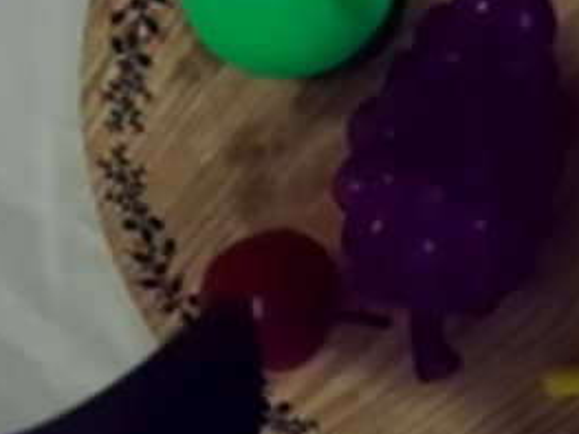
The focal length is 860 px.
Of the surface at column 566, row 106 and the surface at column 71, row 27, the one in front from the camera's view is the surface at column 566, row 106.
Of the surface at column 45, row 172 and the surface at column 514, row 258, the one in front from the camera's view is the surface at column 514, row 258.
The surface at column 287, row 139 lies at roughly 12.7 inches from the camera.
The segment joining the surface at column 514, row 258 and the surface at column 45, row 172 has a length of 8.8 inches.
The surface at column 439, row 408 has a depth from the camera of 12.8 inches.
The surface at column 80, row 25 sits 13.8 inches from the camera.
